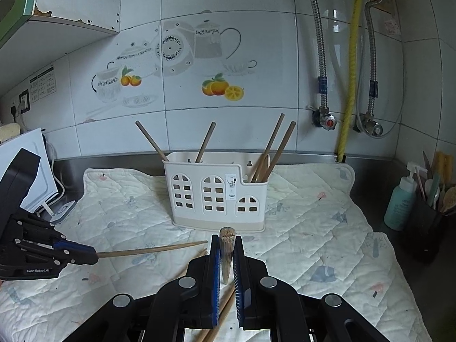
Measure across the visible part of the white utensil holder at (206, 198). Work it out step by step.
Real size ≈ 18.7 cm
Opposite edges: (168, 190), (266, 192)
Apparent size = √((266 − 168)² + (192 − 190)²) = 98 px
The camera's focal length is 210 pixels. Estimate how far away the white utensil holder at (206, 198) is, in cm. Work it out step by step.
Distance = focal length × real size / apparent size = 210 × 18.7 / 98 = 40.1 cm
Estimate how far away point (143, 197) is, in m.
0.548
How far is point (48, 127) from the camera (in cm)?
54.4
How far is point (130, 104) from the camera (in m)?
0.497
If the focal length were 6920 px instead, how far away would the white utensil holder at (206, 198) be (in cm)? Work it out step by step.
Distance = focal length × real size / apparent size = 6920 × 18.7 / 98 = 1320.4 cm
